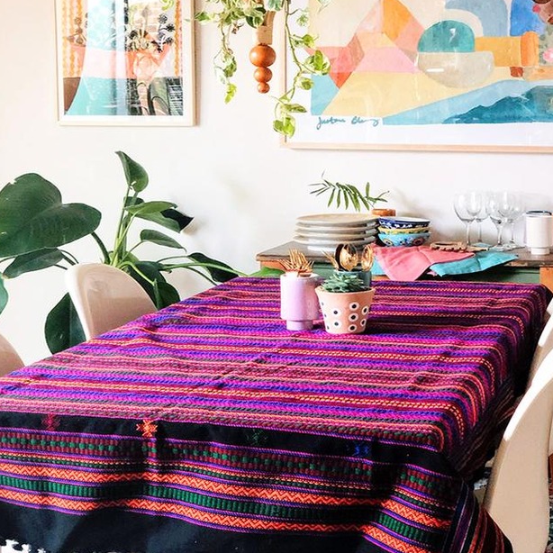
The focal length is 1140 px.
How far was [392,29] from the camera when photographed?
4.32m

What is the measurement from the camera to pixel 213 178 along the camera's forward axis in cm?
464

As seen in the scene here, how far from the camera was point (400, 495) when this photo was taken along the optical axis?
1.75 meters

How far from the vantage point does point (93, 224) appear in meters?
4.07

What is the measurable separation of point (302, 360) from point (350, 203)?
222 centimetres

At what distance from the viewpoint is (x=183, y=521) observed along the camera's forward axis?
183cm

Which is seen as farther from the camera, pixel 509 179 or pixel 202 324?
pixel 509 179

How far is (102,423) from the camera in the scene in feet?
6.12

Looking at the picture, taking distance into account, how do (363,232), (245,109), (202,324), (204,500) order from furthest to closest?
(245,109) → (363,232) → (202,324) → (204,500)

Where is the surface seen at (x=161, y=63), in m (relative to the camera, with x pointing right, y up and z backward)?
(-0.46, 0.86, -4.60)

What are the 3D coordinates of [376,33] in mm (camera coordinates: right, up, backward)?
(381, 922, -4338)

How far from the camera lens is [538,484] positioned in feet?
7.07

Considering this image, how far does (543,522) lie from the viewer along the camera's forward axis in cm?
218

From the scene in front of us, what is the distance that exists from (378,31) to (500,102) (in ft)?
1.75

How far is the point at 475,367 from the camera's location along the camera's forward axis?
2.24 meters

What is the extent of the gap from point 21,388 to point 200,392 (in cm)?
34

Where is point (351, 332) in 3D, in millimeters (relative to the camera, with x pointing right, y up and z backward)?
(171, -128, -2593)

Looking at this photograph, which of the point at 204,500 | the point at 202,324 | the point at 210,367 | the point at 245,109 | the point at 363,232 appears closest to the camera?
the point at 204,500

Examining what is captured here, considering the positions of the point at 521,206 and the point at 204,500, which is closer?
the point at 204,500

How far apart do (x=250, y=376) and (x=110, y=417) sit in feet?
1.21

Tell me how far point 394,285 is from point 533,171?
1.21 meters

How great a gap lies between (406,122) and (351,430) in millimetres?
2717

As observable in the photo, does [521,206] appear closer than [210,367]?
No
